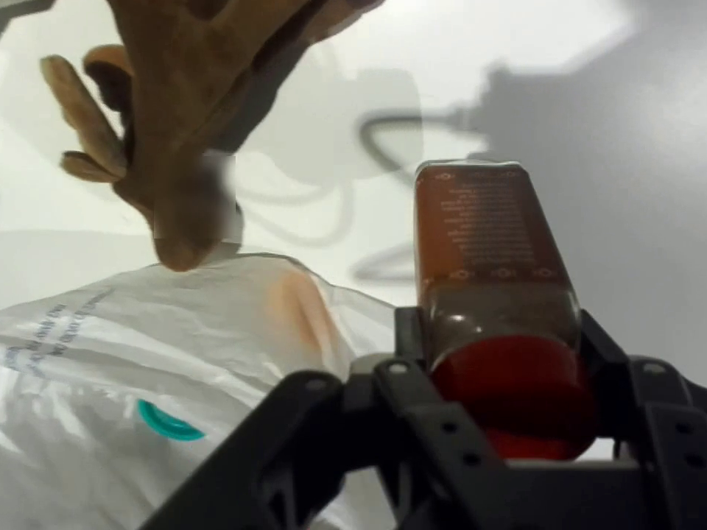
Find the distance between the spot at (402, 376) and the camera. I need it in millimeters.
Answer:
Roughly 121 mm.
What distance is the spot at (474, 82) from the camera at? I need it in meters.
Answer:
Close to 0.282 m.
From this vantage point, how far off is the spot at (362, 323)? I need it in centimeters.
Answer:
Depth: 34.7 cm.
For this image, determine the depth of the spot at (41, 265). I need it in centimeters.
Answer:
38.9 cm, roughly.
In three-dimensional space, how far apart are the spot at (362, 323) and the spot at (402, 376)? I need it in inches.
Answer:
Roughly 8.9 in.
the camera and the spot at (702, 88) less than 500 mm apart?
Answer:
yes
